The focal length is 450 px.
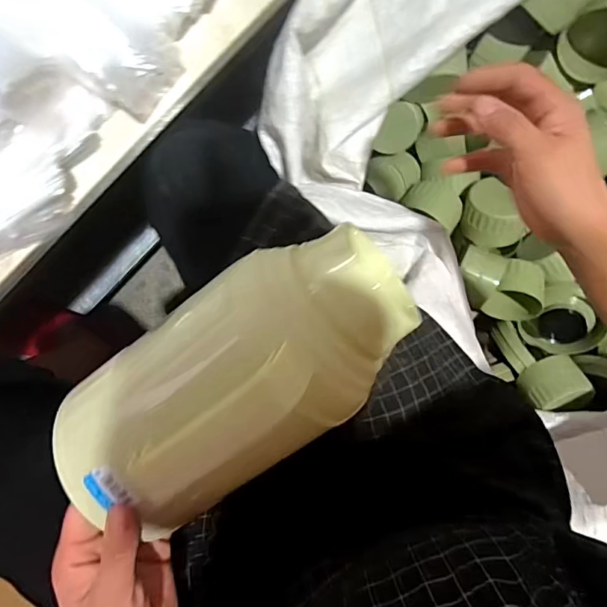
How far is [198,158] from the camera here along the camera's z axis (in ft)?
1.143

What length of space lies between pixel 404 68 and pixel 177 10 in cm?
23.2

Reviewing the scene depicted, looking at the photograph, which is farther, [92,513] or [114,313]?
[114,313]

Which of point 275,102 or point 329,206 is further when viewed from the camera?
point 329,206

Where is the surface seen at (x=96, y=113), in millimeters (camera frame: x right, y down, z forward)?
(-177, -162, 363)

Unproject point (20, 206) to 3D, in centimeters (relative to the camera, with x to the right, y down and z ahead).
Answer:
(-22.6, -7.8, 34.2)

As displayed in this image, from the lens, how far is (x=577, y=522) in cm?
56.7

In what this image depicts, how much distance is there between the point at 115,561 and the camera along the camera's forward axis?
0.931ft

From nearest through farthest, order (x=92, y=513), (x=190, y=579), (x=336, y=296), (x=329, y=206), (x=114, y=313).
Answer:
(x=336, y=296), (x=92, y=513), (x=190, y=579), (x=329, y=206), (x=114, y=313)

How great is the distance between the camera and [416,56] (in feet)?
1.483

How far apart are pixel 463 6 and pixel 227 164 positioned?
30.0 centimetres

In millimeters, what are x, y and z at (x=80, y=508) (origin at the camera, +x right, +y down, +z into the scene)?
(-150, 136, 299)

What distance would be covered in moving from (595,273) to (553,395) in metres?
0.465

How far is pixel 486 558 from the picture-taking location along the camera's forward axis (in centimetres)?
24.3

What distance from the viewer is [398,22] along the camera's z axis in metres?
0.471

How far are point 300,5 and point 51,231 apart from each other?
0.298 m

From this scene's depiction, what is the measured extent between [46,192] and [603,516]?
2.223ft

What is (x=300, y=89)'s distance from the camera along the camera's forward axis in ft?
1.373

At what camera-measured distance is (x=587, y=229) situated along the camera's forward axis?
1.039 feet

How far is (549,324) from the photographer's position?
0.795 meters

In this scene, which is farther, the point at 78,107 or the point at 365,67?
the point at 365,67

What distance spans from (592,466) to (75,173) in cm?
71.7

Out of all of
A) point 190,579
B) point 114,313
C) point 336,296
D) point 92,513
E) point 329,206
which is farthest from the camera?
point 114,313
